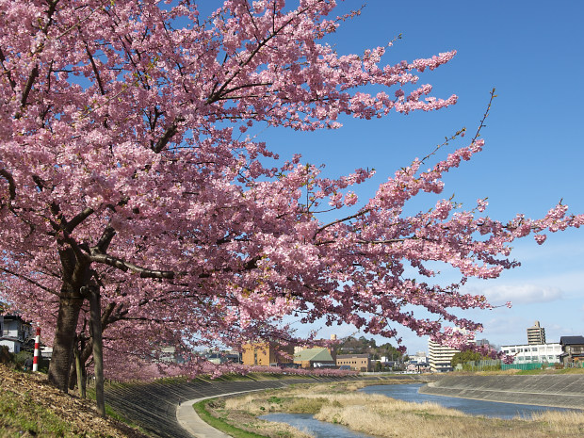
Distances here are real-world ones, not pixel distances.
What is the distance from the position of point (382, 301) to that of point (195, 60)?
5.95m

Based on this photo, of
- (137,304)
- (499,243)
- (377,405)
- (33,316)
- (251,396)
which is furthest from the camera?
(251,396)

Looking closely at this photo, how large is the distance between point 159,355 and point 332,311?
487 inches

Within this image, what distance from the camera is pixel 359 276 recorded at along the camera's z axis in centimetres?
968

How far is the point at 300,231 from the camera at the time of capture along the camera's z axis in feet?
27.2

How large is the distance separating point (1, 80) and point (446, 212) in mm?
7727

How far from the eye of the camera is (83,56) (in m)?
10.0

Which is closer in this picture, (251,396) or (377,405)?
(377,405)

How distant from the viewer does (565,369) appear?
78.6 metres

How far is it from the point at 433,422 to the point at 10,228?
39488 millimetres

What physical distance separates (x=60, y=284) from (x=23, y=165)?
1030 centimetres

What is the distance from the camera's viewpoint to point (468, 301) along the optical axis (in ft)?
32.3

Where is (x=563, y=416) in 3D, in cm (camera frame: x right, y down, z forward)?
(2160, 1572, 3980)

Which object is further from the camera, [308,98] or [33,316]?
[33,316]

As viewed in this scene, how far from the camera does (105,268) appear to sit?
14221mm

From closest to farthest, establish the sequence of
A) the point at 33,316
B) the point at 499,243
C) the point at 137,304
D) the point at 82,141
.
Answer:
the point at 82,141, the point at 499,243, the point at 137,304, the point at 33,316

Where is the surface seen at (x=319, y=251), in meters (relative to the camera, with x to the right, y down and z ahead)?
(0.48, 0.55, 8.73)

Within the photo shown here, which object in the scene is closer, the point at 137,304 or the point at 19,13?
the point at 19,13

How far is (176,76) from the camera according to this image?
9.76 meters

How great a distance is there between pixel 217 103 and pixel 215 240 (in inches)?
146

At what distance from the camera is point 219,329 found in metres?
15.6

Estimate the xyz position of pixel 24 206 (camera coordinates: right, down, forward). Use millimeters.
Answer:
(-4502, -206, 8585)

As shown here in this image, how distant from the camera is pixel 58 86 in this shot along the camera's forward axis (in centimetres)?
1012
